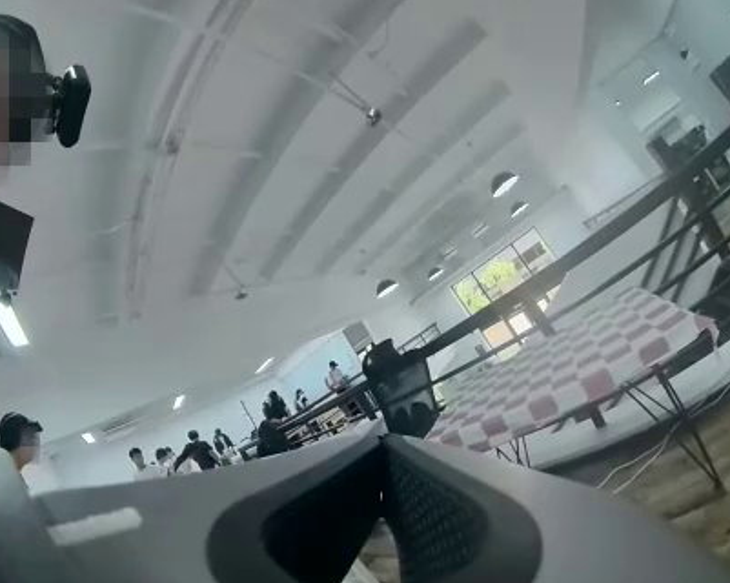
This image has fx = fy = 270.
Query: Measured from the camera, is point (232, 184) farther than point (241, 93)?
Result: Yes.
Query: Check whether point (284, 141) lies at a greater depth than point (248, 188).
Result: No.
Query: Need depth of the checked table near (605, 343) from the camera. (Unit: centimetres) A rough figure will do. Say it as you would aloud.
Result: Seventy-five centimetres.
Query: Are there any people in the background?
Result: Yes, several people
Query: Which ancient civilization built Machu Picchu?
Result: The Inca
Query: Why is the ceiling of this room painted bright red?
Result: The ceiling isn't red; it is white or pale grey.
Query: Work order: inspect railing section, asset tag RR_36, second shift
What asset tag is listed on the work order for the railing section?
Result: The asset tag listed is RR_36.
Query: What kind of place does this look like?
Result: A large indoor hall or workspace
